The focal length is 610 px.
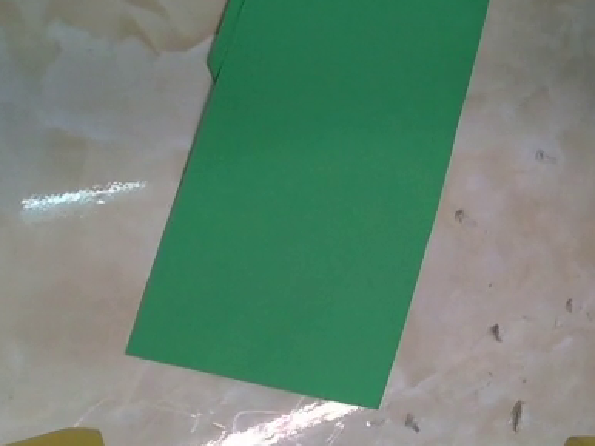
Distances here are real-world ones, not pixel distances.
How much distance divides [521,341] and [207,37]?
0.597ft

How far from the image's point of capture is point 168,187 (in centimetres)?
18.5

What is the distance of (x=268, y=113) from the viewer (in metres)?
0.198

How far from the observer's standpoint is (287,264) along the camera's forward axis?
0.673 ft

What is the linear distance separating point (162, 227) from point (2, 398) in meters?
0.064

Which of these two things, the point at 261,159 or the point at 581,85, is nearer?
the point at 261,159

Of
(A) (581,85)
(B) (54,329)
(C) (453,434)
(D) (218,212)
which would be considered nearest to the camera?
(B) (54,329)

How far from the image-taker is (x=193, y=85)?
0.187 metres

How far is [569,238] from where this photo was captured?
27.2 cm

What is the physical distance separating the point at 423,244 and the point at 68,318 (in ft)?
0.421

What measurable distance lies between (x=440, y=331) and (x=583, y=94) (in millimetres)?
130

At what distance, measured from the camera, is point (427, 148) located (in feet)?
0.755

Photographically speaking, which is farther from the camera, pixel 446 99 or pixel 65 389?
pixel 446 99

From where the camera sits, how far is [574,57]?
0.267 metres

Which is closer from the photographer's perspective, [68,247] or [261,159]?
[68,247]

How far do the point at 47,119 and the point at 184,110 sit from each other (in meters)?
0.039

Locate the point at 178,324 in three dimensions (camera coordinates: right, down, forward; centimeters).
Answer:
(-3.7, 3.1, 18.8)

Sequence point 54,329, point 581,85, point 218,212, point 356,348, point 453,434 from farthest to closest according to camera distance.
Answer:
1. point 581,85
2. point 453,434
3. point 356,348
4. point 218,212
5. point 54,329

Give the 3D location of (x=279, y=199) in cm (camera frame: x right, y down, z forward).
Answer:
(-0.6, -0.8, 20.2)

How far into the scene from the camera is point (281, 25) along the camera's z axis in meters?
0.199

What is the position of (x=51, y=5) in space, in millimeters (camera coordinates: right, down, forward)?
(-66, -58, 167)

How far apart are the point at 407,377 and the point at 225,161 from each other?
0.110 m

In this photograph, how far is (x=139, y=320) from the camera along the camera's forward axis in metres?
0.183
